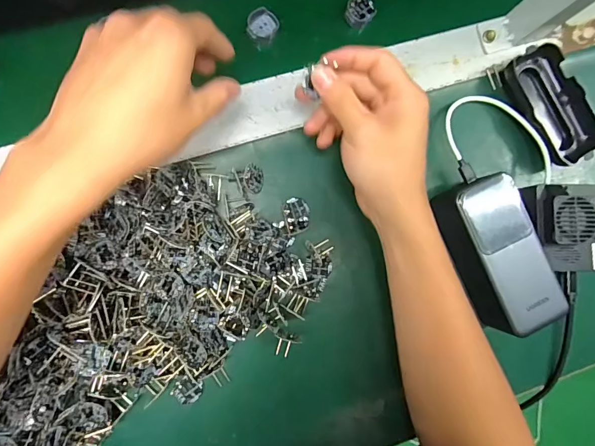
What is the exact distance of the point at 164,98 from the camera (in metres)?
0.215

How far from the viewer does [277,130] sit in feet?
1.145

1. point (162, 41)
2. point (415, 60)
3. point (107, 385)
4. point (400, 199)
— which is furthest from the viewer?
point (415, 60)

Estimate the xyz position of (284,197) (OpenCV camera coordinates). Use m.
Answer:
(-0.011, -0.023, 0.352)

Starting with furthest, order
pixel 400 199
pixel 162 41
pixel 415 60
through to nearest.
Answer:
pixel 415 60 > pixel 400 199 > pixel 162 41

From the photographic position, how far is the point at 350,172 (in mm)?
290

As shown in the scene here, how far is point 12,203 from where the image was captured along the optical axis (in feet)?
0.629

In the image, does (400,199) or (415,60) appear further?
(415,60)

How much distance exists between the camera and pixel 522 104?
35.7 centimetres

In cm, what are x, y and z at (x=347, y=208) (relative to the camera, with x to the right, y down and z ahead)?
(4.5, -1.4, 35.4)

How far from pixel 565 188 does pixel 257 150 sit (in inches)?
10.67

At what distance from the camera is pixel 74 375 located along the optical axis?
28.7cm

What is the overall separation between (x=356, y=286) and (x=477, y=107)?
0.666ft

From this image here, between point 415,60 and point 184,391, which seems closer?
point 184,391

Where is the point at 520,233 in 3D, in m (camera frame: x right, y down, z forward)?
(0.179, 0.008, 0.312)

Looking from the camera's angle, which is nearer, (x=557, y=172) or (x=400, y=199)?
(x=400, y=199)

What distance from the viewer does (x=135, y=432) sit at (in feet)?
1.081

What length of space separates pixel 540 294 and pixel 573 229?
0.208ft

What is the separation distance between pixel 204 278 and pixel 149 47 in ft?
0.565

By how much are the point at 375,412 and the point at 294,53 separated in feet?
1.105

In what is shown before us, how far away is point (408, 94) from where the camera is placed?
10.71 inches

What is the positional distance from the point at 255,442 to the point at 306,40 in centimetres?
36.3

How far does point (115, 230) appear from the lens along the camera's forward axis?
30.5 centimetres
